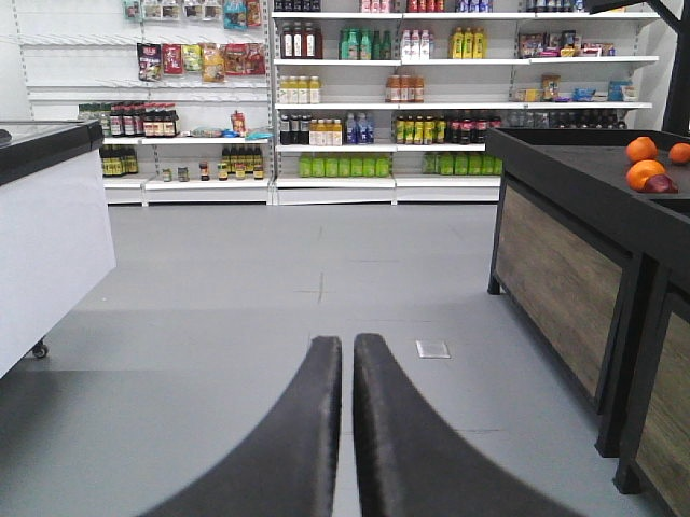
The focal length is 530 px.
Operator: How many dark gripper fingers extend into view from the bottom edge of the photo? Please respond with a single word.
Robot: Two
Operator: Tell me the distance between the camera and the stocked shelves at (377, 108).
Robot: 3.84 meters.
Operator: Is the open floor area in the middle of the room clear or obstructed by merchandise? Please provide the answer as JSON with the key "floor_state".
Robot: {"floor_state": "clear"}
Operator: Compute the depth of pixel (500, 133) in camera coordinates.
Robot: 2.05 meters.
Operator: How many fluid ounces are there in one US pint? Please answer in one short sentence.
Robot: One US pint contains 16 US fluid ounces.
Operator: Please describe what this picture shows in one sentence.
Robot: The picture shows a shop-like room with a grey floor, white wall shelves stocked with bottles and packets, a white unit on the left, and a dark-framed stand holding round orange and dark red produce on the right.
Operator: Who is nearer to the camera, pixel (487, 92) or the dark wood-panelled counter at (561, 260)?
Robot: The dark wood-panelled counter at (561, 260).
